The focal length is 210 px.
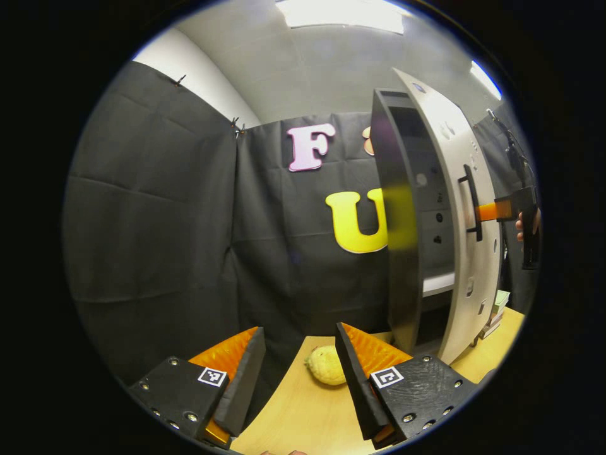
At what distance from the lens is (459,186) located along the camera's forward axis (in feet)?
0.887

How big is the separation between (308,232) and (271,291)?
1.225ft

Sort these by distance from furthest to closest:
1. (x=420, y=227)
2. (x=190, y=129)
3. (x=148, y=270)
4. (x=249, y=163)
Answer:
(x=249, y=163) > (x=190, y=129) > (x=148, y=270) > (x=420, y=227)

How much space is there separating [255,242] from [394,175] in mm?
745

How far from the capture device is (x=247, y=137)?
1.201m

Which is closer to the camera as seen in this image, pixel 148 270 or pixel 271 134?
pixel 148 270

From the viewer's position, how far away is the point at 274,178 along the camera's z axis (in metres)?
1.054

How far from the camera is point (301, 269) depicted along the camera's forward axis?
91.1 centimetres

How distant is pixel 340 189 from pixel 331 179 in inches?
3.27

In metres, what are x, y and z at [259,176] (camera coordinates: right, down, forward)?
(-0.244, -0.328, 1.087)

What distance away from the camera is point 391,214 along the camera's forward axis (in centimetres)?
64.8

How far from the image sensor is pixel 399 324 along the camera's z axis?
53.2 centimetres

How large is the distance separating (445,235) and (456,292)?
0.478 metres

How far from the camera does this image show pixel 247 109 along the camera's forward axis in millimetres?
2339

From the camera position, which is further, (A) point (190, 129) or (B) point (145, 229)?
(A) point (190, 129)

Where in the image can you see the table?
(301, 420)

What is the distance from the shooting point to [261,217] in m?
1.024

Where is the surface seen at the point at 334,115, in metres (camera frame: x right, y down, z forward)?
(0.197, -0.786, 1.060)
